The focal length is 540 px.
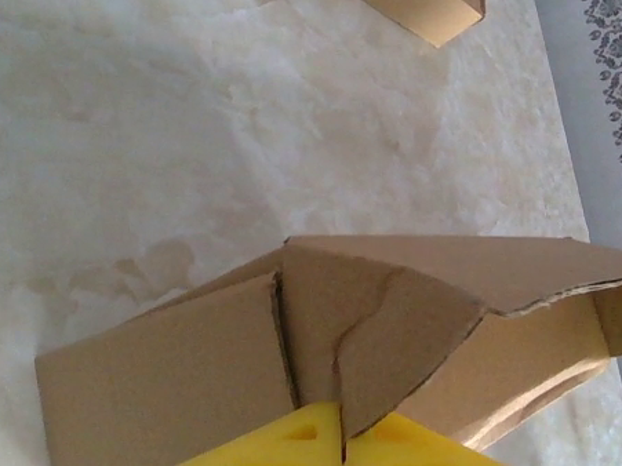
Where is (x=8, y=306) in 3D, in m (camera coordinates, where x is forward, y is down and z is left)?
(0.210, 0.028, 0.114)

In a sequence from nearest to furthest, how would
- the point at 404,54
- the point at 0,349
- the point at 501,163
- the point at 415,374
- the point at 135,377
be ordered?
the point at 415,374
the point at 135,377
the point at 0,349
the point at 404,54
the point at 501,163

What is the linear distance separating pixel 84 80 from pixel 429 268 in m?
0.216

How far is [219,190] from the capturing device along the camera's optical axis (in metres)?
0.289

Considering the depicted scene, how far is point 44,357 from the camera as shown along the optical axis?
20.4 centimetres

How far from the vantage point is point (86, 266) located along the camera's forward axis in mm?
233

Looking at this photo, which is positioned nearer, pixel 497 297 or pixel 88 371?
pixel 497 297

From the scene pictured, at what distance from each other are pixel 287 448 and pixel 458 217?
0.402 meters

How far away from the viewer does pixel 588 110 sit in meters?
0.736

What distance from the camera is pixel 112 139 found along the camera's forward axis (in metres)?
0.254

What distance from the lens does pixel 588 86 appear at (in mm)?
737

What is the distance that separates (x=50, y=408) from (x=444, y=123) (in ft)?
1.242

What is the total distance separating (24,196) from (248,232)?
111 millimetres

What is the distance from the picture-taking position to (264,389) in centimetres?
11.9

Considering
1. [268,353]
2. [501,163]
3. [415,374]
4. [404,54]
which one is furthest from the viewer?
[501,163]

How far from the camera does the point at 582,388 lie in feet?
1.828

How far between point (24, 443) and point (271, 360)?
140mm

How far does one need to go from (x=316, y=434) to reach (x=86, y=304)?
17.6 cm

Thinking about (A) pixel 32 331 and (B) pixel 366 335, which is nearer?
(B) pixel 366 335

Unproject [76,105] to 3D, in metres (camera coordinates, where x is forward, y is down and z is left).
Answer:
(0.245, -0.057, 0.104)

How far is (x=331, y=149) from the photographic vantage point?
358 millimetres

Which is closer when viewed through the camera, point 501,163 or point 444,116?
point 444,116

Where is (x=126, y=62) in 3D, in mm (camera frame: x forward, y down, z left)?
(267, -83, 89)
